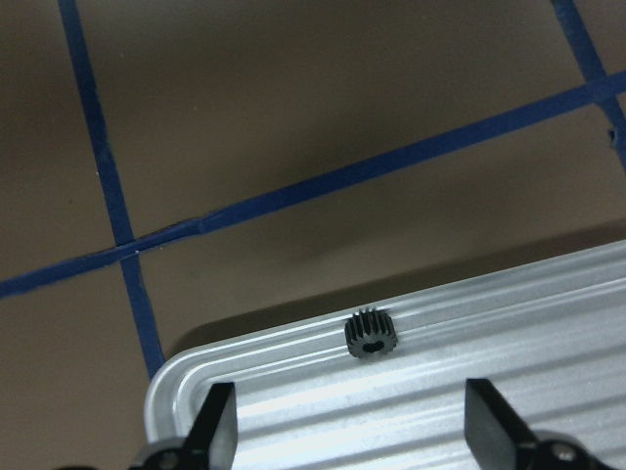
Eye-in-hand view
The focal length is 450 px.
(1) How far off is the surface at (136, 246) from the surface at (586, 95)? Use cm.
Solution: Approximately 22.9 cm
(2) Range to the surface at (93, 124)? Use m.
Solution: Approximately 0.242 m
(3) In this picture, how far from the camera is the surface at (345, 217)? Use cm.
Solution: Approximately 21.8 cm
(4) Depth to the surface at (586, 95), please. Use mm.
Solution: Approximately 212 mm
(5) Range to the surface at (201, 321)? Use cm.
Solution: Approximately 22.0 cm
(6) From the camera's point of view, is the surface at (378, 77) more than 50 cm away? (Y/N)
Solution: N
